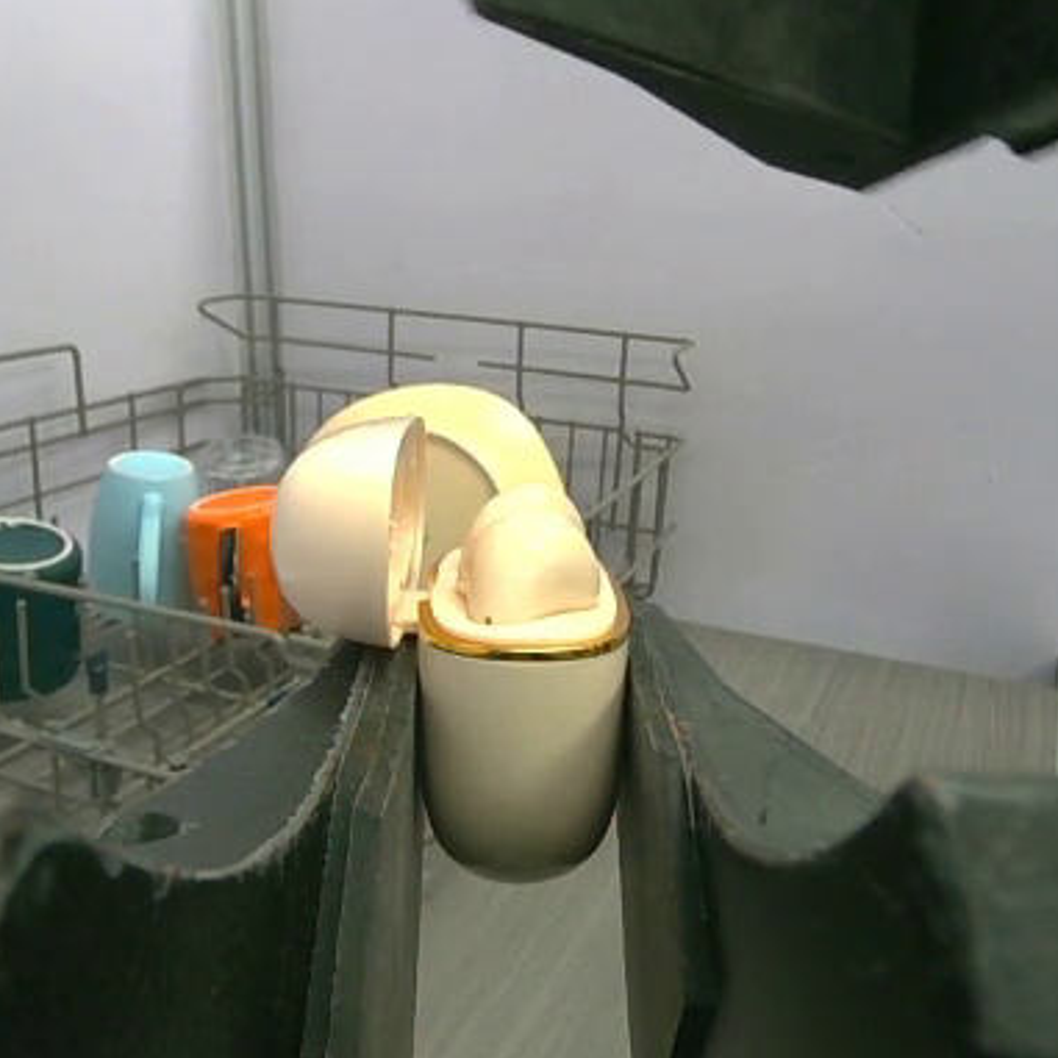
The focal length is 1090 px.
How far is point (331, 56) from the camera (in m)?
0.93
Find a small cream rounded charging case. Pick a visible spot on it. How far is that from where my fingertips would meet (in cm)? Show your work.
Where the fingertips would meet: at (522, 622), depth ≈ 14.9 cm
Small cream rounded charging case: at (523, 620), depth ≈ 11.2 cm
Forward = object depth - fingertip depth = 11.2 - 14.9 = -3.7 cm
Right of the fingertips ≈ 0.1 cm
Down from the fingertips ≈ -0.5 cm
Distance = √(forward² + right² + down²) = √((-3.7)² + 0.1² + (-0.5)²) = 3.7 cm
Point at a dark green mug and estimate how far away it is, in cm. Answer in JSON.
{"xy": [34, 662], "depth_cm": 64.0}
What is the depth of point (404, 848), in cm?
10.6
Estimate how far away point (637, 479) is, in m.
0.86
